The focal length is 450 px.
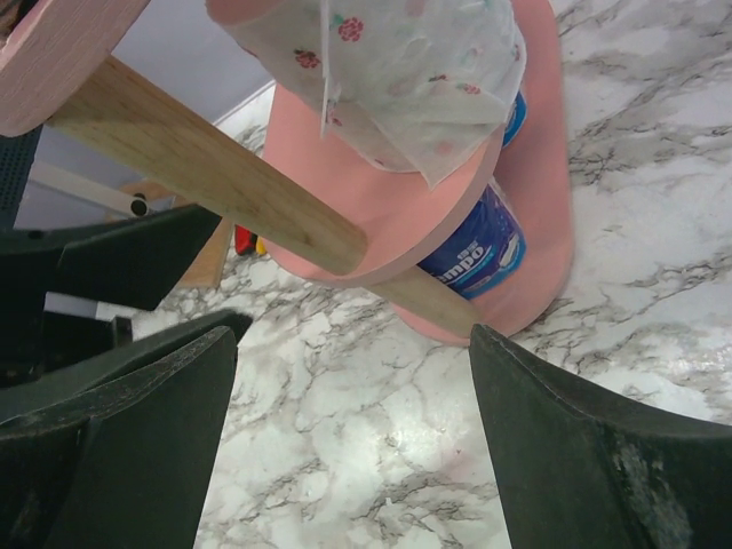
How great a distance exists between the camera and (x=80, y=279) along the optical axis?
214 mm

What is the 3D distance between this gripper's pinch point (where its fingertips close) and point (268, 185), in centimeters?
8.1

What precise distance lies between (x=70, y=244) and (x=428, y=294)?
8.16 inches

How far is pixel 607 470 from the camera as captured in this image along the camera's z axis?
0.06m

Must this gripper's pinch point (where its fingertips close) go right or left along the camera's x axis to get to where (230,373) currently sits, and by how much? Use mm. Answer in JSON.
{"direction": "left", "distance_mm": 38}

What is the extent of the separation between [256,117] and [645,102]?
0.56 metres

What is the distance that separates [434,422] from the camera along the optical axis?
39.8 cm

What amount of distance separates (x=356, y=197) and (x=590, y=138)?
258 millimetres

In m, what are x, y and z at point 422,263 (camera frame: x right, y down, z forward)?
(0.037, -0.009, 0.313)

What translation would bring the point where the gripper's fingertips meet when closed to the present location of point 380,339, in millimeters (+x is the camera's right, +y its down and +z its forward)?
(18, 44, 310)

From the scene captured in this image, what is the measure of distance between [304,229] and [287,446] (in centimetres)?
34.4

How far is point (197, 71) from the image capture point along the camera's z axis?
733 millimetres

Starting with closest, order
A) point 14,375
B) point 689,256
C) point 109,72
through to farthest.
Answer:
point 109,72, point 14,375, point 689,256

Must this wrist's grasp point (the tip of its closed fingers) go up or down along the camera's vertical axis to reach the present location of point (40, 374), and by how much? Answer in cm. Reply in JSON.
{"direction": "down", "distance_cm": 2.3}

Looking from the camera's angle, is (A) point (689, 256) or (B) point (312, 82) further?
(A) point (689, 256)

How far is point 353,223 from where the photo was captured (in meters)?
0.25

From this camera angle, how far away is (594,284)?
359 millimetres

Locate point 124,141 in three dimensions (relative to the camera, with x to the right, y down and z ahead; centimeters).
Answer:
(-8.2, -4.5, 14.9)

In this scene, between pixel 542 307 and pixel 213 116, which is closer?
pixel 542 307

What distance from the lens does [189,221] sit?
8.42 inches

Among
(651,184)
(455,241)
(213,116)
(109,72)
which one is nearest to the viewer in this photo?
(109,72)

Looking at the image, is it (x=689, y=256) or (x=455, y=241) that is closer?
(x=455, y=241)

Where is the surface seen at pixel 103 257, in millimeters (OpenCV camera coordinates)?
(-125, -9, 210)

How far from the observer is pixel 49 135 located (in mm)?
805

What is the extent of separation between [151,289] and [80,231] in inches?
1.73

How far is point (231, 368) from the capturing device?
144mm

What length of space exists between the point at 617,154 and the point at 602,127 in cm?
3.3
